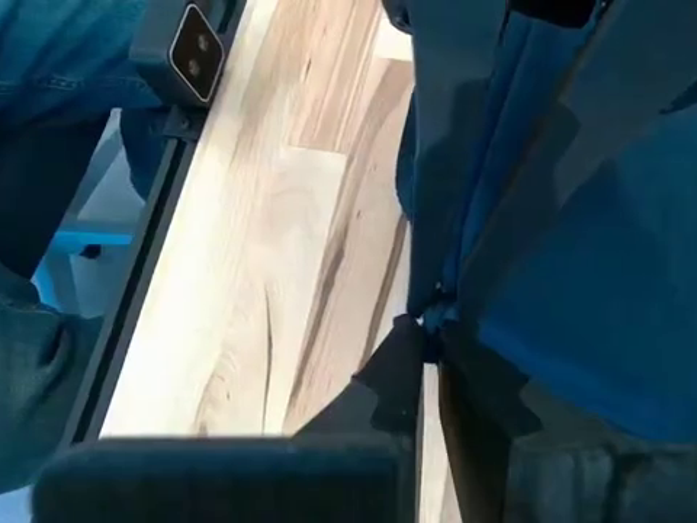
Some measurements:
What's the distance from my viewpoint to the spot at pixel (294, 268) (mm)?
280
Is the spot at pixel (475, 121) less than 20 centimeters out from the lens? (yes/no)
Yes.
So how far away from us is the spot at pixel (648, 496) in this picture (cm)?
3.4
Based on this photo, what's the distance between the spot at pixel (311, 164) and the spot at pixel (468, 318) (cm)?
21.1
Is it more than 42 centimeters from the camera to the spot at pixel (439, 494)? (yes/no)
No.
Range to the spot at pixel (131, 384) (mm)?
277
